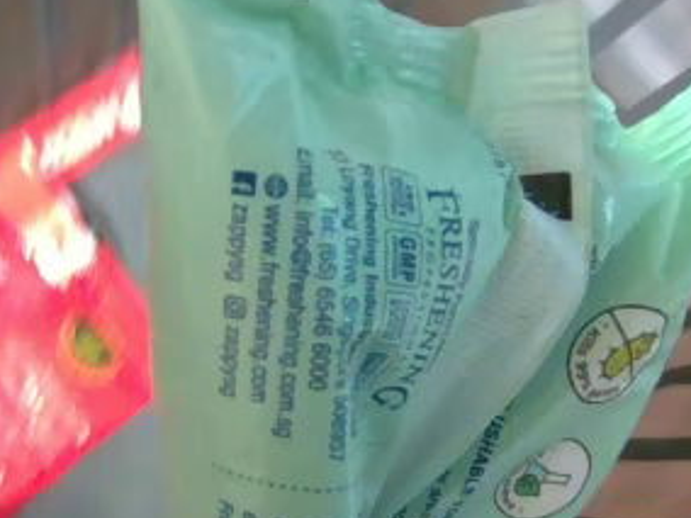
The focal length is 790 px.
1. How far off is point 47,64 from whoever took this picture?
Approx. 30.1 cm.
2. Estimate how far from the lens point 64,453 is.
Approx. 29.6 cm.
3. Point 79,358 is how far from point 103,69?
Approx. 12.6 cm.
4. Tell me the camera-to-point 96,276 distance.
Approx. 32.2 cm.
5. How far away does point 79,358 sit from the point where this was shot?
Approx. 30.5 cm.
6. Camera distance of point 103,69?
Approx. 33.9 cm.
